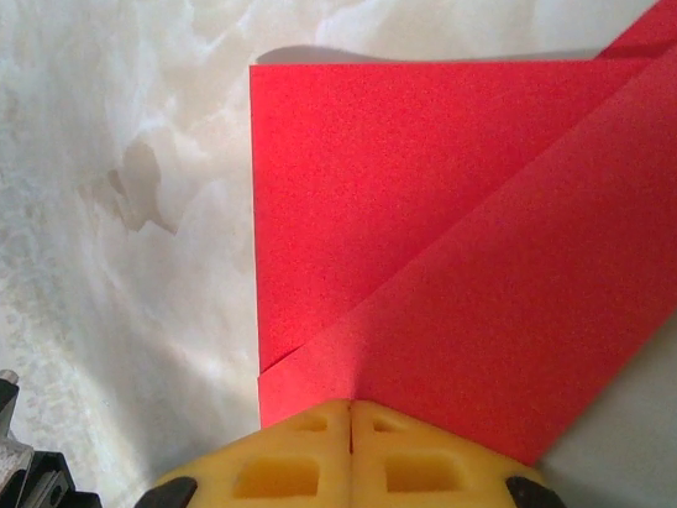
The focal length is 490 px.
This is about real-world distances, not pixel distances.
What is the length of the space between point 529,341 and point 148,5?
0.115 metres

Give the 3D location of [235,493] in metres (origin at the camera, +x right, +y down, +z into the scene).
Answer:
(-0.013, 0.031, 0.063)

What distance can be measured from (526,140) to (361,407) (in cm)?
5.3

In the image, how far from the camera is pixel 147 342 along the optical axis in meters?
0.171

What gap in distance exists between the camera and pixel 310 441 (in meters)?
0.074

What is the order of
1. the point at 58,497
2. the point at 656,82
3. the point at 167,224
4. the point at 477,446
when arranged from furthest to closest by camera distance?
the point at 58,497 > the point at 167,224 > the point at 477,446 > the point at 656,82

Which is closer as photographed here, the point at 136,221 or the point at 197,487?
the point at 197,487

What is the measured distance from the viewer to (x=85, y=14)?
14.7 centimetres

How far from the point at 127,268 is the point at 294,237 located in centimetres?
9.9

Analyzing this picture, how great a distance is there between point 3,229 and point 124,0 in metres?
0.264

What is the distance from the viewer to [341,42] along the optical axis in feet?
0.250

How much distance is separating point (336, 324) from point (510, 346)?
3.4cm

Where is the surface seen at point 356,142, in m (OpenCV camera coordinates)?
(0.003, -0.018, 0.077)

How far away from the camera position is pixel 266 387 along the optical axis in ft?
0.370

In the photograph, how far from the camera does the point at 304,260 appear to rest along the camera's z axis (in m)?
0.093

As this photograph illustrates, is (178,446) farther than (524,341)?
Yes

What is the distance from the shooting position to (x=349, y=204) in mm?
81

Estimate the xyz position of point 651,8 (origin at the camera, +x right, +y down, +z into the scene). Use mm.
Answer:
(31, -24, 46)

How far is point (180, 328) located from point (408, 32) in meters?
0.111

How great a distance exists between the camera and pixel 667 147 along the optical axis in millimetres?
47

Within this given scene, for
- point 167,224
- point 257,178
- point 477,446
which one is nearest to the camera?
point 477,446

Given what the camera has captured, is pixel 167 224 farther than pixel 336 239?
Yes

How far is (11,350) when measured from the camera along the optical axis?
415 mm
